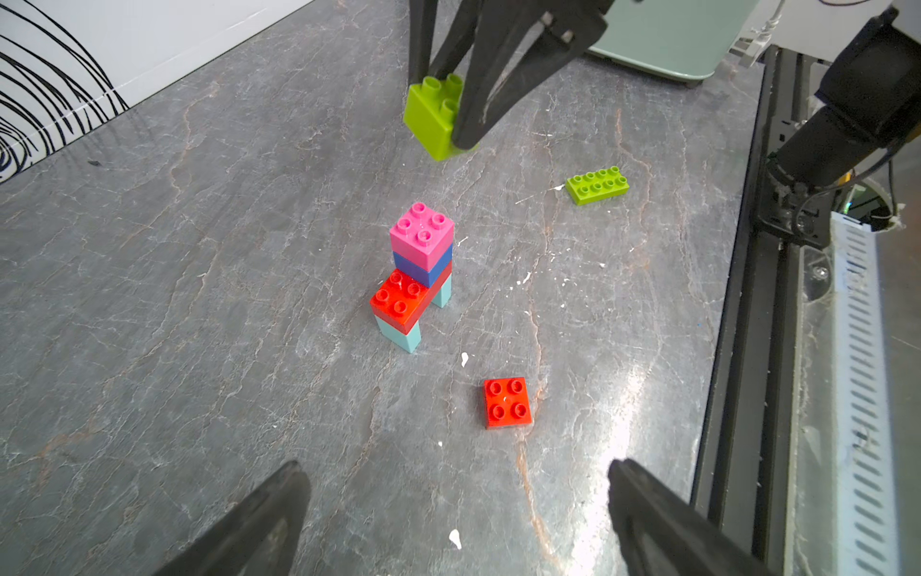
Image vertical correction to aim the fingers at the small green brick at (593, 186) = Up.
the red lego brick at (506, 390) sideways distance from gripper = Right by 3.7 centimeters.
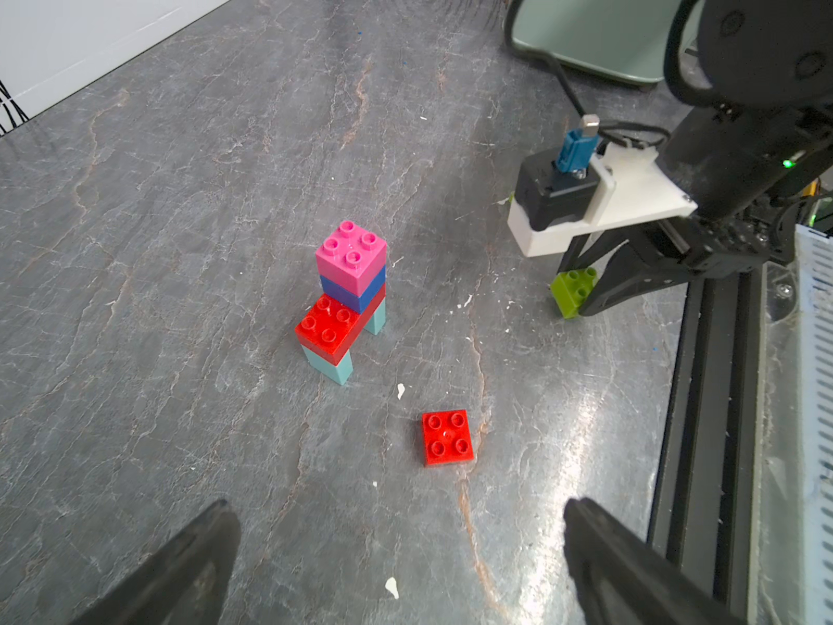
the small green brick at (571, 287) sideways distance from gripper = Right by 14.1 centimeters.
